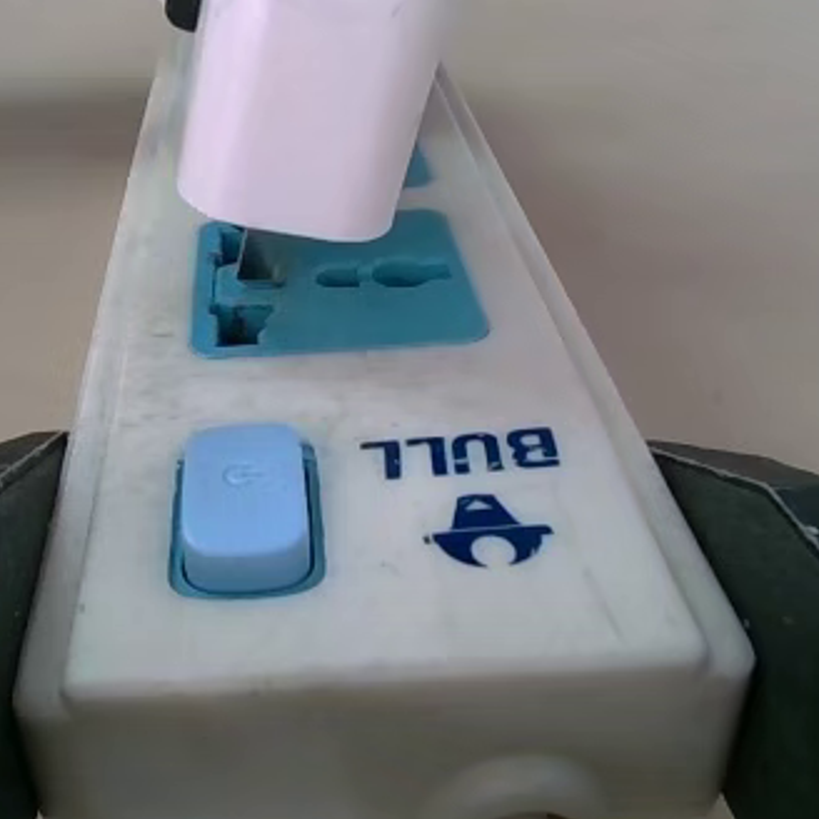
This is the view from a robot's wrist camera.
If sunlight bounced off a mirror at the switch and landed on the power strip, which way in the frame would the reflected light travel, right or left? right
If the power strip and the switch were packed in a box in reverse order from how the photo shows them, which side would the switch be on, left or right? right
